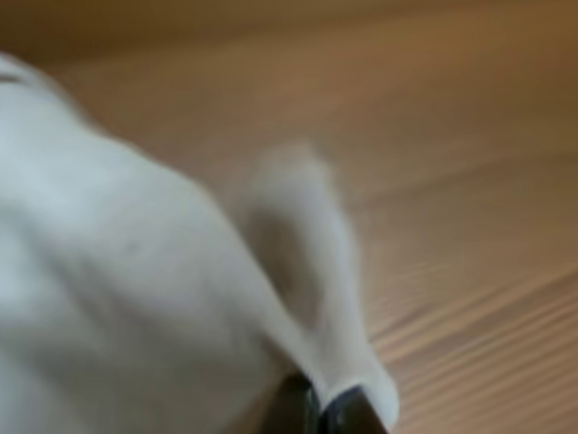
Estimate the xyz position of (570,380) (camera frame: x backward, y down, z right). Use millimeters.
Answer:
(-484, 122, 212)

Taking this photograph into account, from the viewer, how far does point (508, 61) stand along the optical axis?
566 millimetres

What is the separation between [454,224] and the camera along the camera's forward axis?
1.675 ft

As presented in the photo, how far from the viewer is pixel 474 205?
0.518m

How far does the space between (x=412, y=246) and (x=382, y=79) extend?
14.5 cm

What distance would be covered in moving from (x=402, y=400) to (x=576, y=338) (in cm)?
15.0

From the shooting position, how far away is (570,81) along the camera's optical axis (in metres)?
0.569

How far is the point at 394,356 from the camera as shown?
0.472 m

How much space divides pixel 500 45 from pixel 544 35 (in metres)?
0.048

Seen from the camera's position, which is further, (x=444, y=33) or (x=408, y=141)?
(x=444, y=33)

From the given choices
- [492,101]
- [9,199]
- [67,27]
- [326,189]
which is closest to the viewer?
[9,199]

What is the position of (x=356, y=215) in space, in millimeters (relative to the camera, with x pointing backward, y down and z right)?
(-502, -1, 52)

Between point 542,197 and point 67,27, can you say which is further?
point 542,197

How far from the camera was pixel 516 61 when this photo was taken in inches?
22.36

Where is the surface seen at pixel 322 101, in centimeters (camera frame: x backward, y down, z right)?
(-52.8, -9.5, 2.8)

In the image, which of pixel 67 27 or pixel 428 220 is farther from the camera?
pixel 428 220

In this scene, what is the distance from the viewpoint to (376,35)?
0.555 m

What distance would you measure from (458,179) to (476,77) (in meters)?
0.101

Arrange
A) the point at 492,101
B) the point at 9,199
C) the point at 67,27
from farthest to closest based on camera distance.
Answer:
the point at 492,101, the point at 67,27, the point at 9,199

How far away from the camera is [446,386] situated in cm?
47.0

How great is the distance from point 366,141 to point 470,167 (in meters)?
0.090

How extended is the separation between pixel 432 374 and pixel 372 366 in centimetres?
4.7

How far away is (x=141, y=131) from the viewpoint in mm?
498
